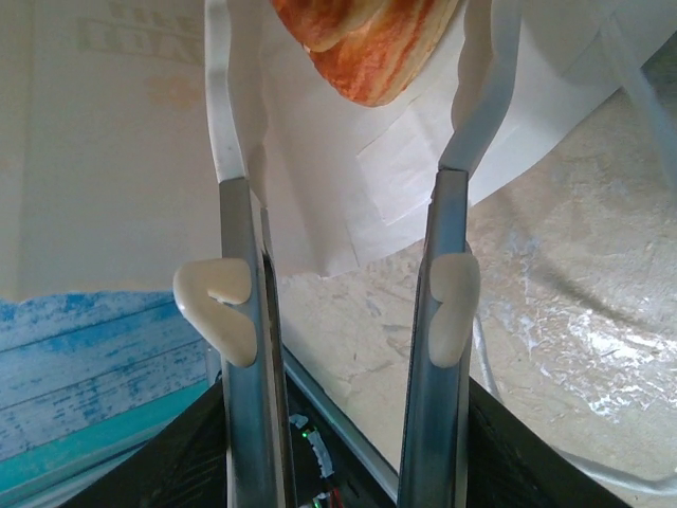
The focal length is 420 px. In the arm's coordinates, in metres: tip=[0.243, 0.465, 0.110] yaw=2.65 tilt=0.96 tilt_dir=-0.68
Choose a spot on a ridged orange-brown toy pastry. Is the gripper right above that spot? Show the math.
Ridged orange-brown toy pastry: at (367, 47)
Spot straight below the gripper: (567, 288)
Offset right in the picture ~ -0.064 m
Offset up in the picture ~ 0.083 m
Picture right, in the arm's axes = (cos(yaw), sin(yaw)) = (cos(2.65), sin(2.65)) = (-0.882, 0.472)
Picture up, in the arm's axes = (-sin(yaw), cos(yaw)) = (-0.472, -0.882)
Move = offset right * picture right + offset up * picture up = -0.064 * (-0.882, 0.472) + 0.083 * (-0.472, -0.882) = (0.017, -0.103) m
Target = tip + move = (0.243, 0.465) + (0.017, -0.103) = (0.260, 0.362) m
Distance to move = sqrt(0.017**2 + (-0.103)**2) = 0.104 m
Lined up (within 0.02 m)? 0.104 >= 0.02, so no
